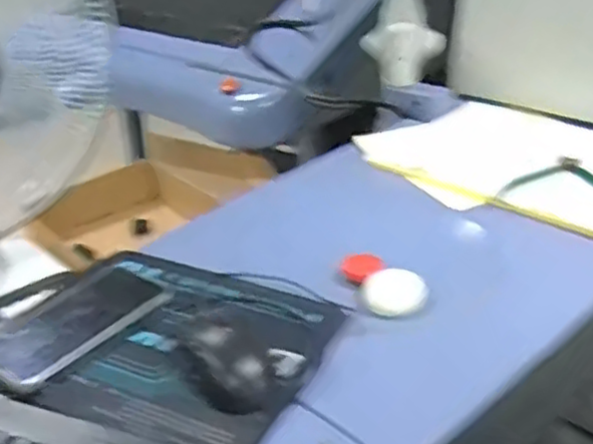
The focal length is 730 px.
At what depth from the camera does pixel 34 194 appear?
981 millimetres

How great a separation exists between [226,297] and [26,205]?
0.48 meters

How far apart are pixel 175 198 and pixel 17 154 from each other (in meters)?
0.48

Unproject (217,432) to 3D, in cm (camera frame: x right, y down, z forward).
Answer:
(-5.4, 14.1, 48.8)

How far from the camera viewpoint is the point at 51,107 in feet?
3.09

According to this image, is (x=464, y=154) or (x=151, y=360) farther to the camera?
(x=464, y=154)

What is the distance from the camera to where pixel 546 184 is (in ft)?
2.59

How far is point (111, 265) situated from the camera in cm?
68.5

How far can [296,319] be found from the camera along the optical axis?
1.999 feet

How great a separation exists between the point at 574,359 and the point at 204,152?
96.9 cm

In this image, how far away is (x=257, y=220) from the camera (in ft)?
2.82

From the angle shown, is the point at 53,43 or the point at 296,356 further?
the point at 53,43

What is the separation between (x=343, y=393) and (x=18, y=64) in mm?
583

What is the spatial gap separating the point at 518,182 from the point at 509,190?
27mm

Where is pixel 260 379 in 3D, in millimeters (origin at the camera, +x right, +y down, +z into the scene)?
(-27, 114, 530)

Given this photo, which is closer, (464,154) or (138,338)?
(138,338)

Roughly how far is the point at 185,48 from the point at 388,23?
0.76m

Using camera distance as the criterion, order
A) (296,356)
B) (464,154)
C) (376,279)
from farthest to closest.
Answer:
1. (464,154)
2. (376,279)
3. (296,356)

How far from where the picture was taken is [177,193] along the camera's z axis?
139.4 centimetres

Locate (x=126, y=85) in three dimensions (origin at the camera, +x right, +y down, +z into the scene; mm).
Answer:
(-406, -325, 1719)

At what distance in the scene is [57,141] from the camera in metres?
0.97

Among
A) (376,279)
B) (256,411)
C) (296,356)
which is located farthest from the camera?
(376,279)

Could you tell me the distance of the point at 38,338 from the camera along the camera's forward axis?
0.58 m
